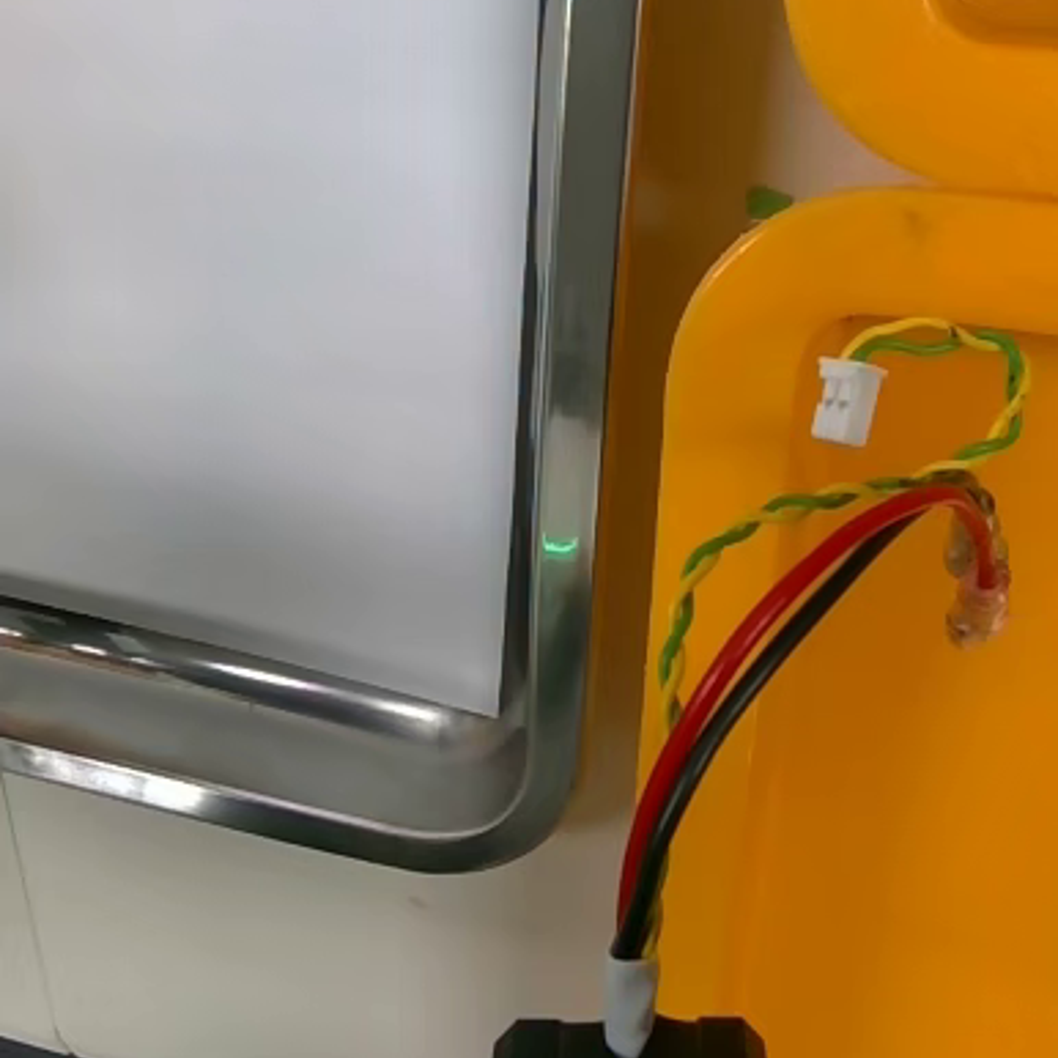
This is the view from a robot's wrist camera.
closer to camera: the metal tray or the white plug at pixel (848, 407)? white plug
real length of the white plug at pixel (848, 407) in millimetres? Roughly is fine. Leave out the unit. 10
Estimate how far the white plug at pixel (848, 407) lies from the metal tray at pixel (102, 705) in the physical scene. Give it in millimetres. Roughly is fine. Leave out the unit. 198
